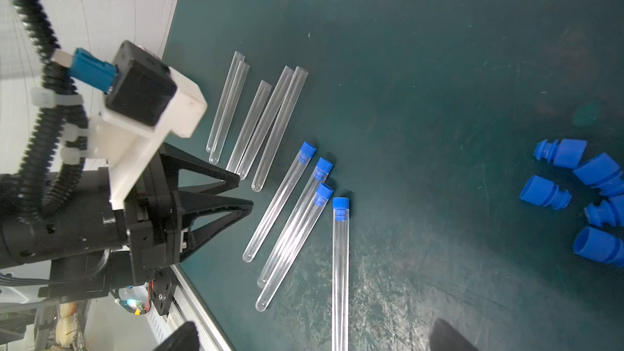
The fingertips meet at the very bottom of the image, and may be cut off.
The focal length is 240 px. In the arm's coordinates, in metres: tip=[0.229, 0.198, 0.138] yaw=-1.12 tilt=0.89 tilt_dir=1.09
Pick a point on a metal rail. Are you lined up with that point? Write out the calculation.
Metal rail: at (215, 346)
Going straight down, the gripper lands at: (406, 294)
Error right in the picture ≈ -0.260 m
Error up in the picture ≈ -0.089 m
Picture right, in the arm's axes = (cos(yaw), sin(yaw)) = (cos(-1.12), sin(-1.12)) = (0.436, -0.900)
Picture up, in the arm's axes = (-sin(yaw), cos(yaw)) = (0.900, 0.436)
Move = error right × picture right + error up × picture up = -0.260 × (0.436, -0.900) + (-0.089) × (0.900, 0.436) = (-0.193, 0.195) m
Goal = tip + move = (0.229, 0.198) + (-0.193, 0.195) = (0.036, 0.393) m
Distance to move = √((-0.193)² + 0.195²) = 0.274 m
Lined up (within 0.02 m)? 0.274 ≥ 0.02, so no
